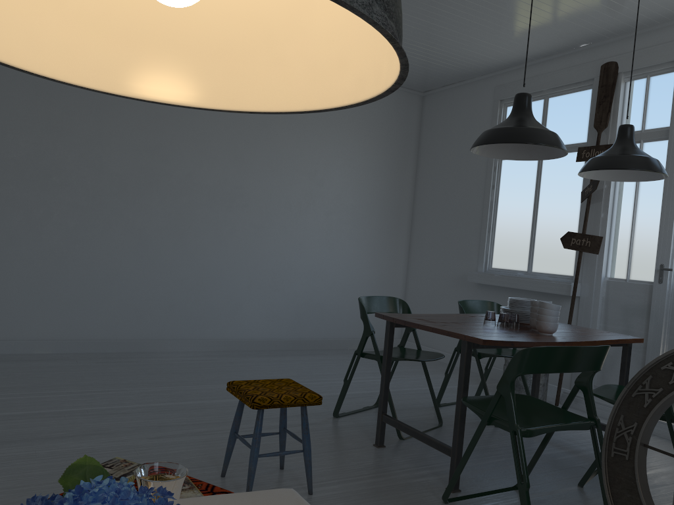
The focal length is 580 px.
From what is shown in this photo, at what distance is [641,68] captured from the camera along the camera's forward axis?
5506mm

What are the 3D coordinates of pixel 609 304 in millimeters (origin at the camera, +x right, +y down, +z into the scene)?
(2654, 406, 5678)

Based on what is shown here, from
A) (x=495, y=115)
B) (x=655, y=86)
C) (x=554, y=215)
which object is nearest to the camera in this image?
(x=655, y=86)

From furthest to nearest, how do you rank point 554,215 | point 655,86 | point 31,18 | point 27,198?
point 554,215
point 27,198
point 655,86
point 31,18

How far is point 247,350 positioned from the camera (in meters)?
7.18

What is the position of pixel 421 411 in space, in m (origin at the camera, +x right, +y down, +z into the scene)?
(0.74, 1.30, 5.09)

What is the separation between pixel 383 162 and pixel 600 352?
5483 mm

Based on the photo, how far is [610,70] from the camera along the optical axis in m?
5.74

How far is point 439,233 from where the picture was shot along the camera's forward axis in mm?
7847

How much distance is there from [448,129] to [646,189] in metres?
2.96

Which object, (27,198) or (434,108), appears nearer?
(27,198)

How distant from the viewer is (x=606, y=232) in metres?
5.71

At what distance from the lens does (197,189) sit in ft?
22.3

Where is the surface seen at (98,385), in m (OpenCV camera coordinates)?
(-2.05, 1.06, 5.02)

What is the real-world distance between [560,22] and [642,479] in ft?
14.4

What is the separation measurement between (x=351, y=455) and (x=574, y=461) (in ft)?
5.35

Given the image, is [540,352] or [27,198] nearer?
[540,352]

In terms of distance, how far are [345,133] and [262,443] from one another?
190 inches

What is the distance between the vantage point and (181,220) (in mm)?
6719

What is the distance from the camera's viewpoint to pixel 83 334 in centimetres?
627

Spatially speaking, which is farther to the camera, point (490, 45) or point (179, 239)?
point (179, 239)

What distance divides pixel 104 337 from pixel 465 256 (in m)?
4.37

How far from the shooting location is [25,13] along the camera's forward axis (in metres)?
0.85
